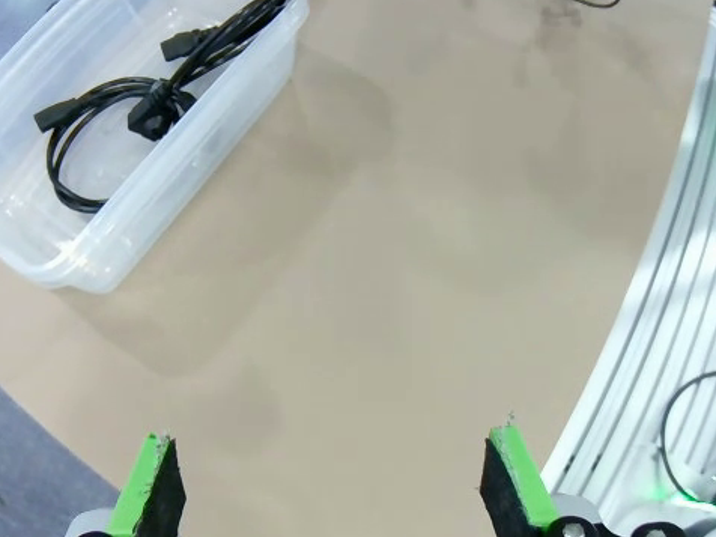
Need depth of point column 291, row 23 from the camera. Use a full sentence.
Point column 291, row 23 sits 0.410 metres from the camera.
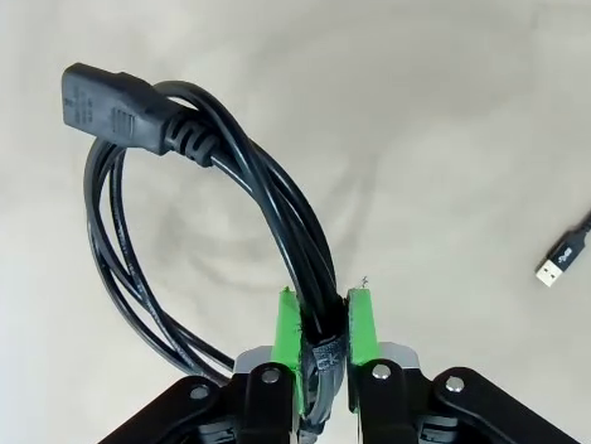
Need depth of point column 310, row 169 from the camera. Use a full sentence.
Point column 310, row 169 sits 0.241 metres from the camera.
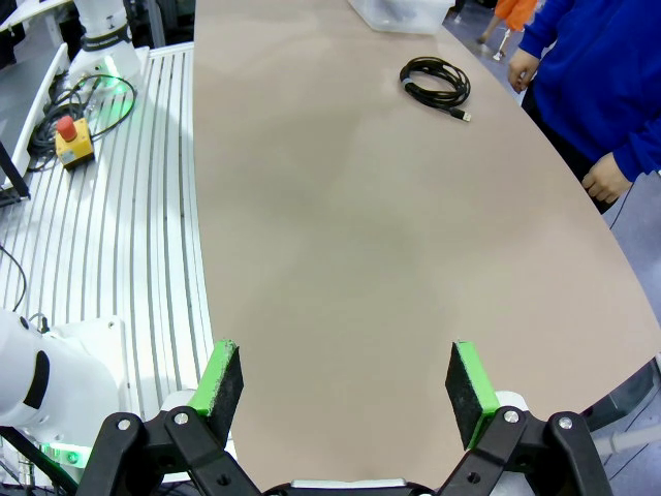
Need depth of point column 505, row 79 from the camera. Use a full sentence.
Point column 505, row 79 sits 2.456 metres from the camera.
